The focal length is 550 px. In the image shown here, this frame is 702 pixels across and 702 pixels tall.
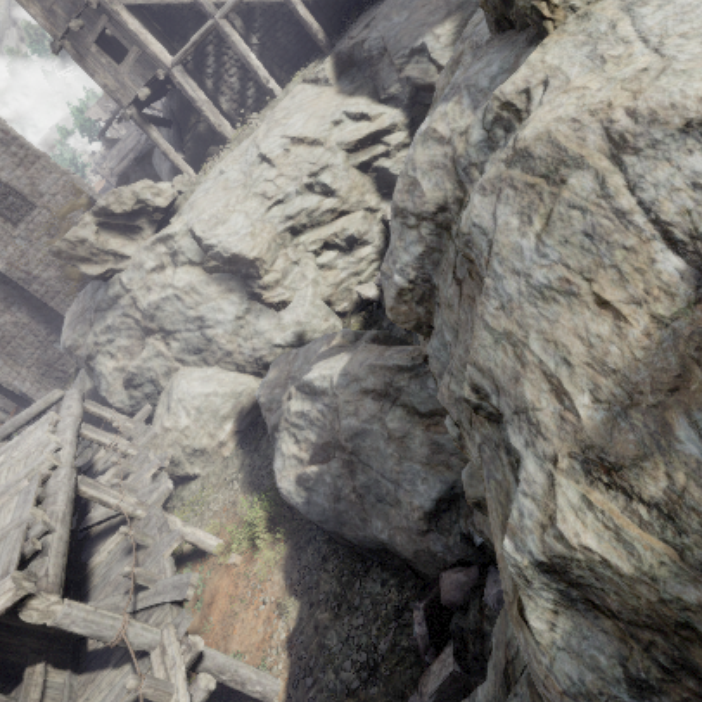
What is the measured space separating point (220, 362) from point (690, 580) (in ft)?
55.3

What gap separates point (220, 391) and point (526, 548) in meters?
15.1

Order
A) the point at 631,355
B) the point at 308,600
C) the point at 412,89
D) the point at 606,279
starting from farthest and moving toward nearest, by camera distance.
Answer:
the point at 412,89 > the point at 308,600 > the point at 606,279 > the point at 631,355

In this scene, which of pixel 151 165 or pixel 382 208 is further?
pixel 151 165

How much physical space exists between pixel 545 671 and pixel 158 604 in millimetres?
9617

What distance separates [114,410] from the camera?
63.6 ft

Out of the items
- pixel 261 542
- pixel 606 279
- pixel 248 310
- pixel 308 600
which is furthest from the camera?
pixel 248 310

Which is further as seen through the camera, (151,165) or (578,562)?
(151,165)

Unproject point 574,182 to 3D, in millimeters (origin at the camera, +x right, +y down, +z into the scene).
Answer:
(1168, -878, 2793)

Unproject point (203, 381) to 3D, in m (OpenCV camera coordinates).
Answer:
(-4.56, 0.92, 17.56)

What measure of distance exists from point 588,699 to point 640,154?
248 cm

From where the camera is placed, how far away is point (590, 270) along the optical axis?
260cm

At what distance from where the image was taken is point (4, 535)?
34.4 ft

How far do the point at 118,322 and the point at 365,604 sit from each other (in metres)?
13.7

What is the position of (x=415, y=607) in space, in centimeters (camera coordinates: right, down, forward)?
(97, 374, 815)

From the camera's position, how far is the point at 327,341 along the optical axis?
450 inches

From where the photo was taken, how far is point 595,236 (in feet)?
8.54

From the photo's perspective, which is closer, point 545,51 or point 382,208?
point 545,51

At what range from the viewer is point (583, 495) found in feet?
7.90

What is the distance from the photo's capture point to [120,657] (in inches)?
408

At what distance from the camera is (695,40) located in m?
2.57

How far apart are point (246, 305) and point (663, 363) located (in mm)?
15661

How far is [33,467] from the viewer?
12551mm
